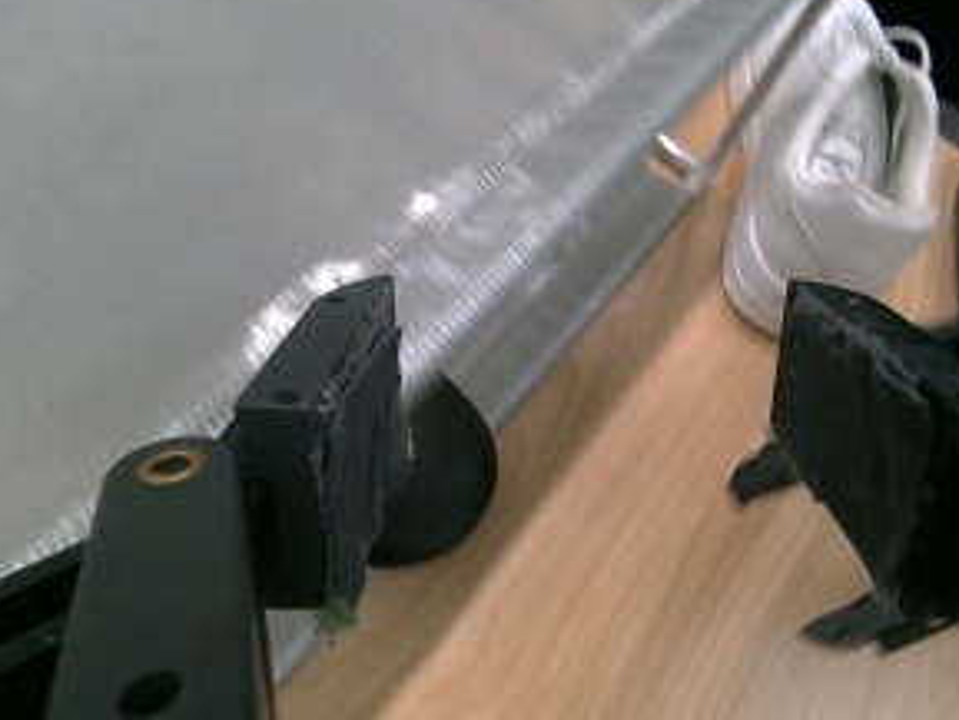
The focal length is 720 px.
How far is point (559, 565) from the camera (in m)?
0.322
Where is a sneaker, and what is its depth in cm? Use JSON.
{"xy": [837, 214], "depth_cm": 33.2}
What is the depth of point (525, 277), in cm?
15.9
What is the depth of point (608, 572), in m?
0.325
